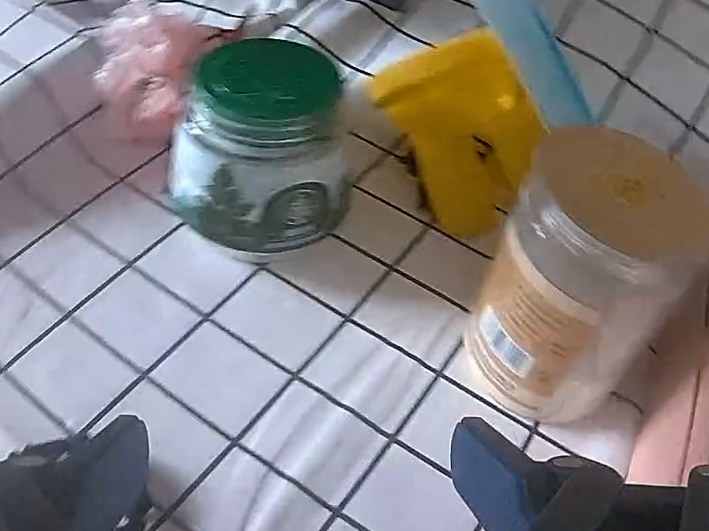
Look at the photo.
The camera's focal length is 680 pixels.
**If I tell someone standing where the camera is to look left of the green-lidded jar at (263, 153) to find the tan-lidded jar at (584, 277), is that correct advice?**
No

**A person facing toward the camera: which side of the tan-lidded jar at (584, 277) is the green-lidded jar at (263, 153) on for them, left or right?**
Right

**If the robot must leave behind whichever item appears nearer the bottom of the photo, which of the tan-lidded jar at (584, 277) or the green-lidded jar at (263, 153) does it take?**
The green-lidded jar

